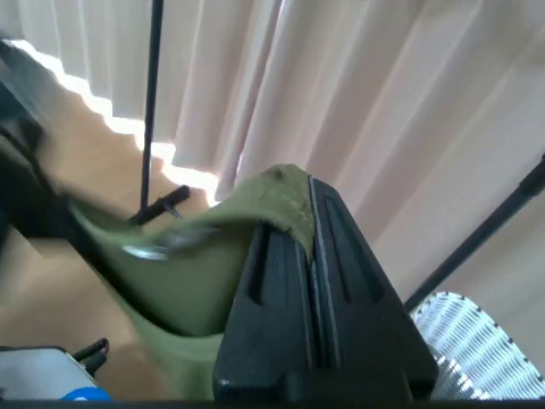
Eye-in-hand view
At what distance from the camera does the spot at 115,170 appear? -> 121.2 cm
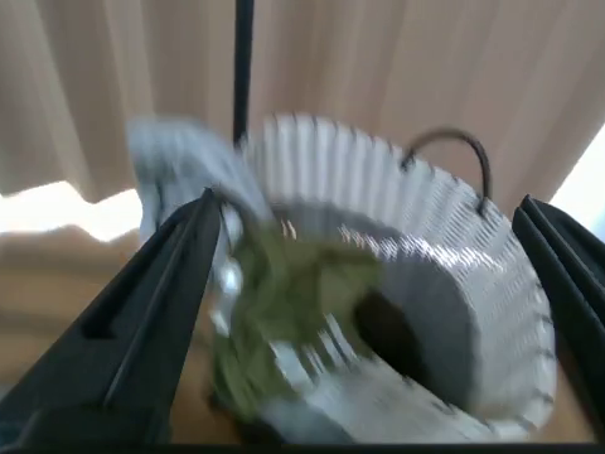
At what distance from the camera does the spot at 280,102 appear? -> 89.1 cm
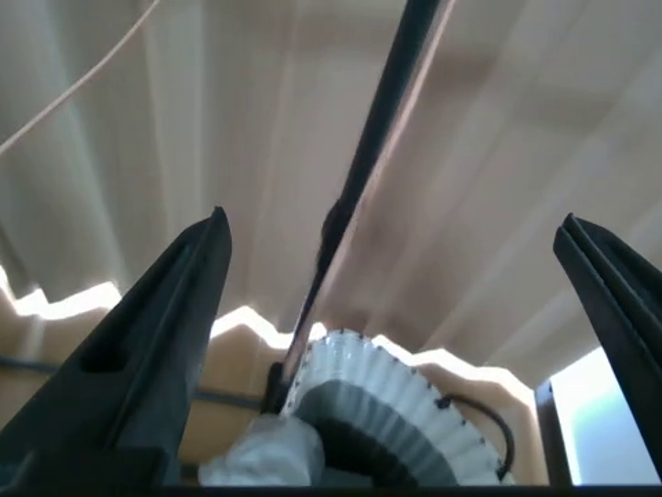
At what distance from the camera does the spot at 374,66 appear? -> 62.2 cm
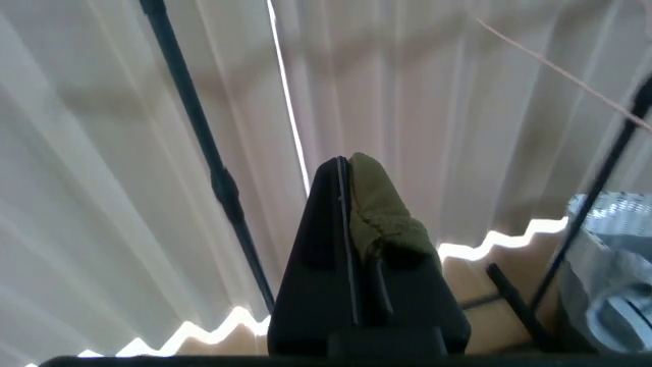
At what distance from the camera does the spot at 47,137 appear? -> 62.9 cm
